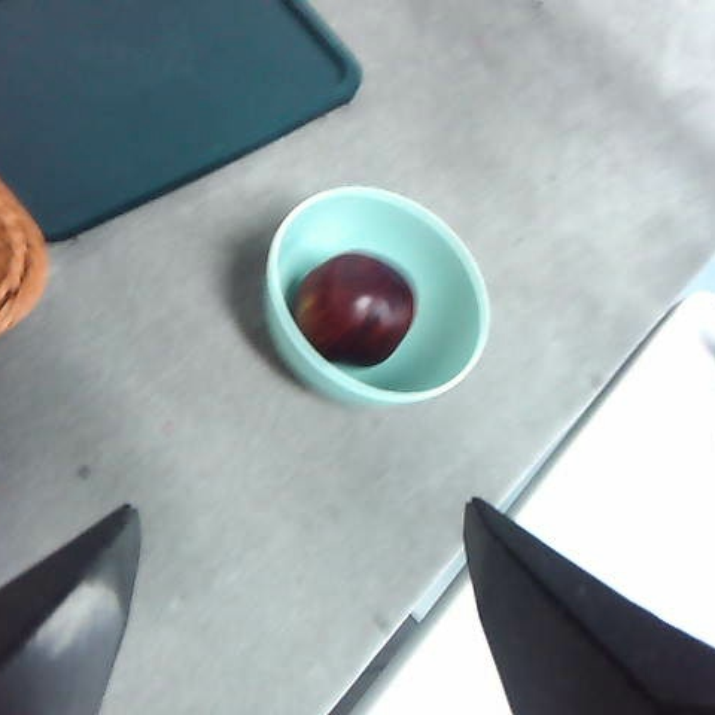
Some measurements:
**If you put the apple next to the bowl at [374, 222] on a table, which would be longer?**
bowl

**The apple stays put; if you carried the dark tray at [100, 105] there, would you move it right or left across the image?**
right

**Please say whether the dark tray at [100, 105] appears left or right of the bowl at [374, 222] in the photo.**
left

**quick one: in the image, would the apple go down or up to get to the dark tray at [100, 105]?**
up

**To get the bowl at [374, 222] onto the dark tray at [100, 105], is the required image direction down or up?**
up

